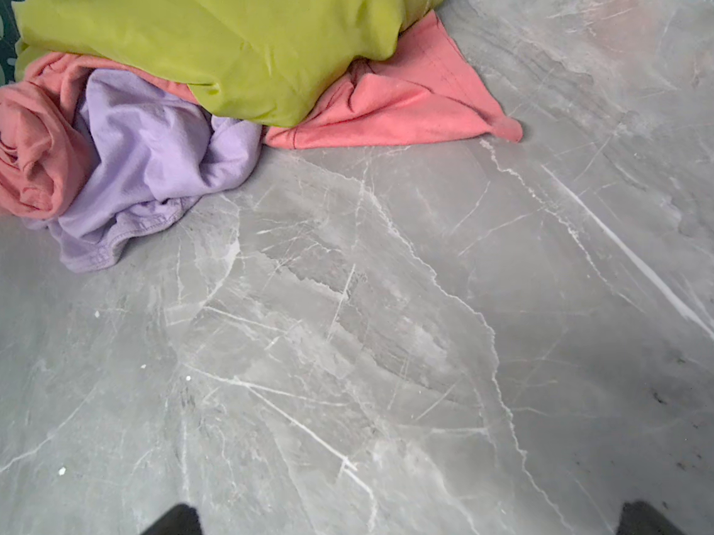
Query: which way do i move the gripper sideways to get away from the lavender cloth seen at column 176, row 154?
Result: right
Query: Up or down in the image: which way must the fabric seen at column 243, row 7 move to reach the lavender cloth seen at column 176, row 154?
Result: down
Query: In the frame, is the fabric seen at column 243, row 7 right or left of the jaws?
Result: left
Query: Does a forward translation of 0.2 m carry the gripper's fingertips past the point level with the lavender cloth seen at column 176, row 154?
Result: No.
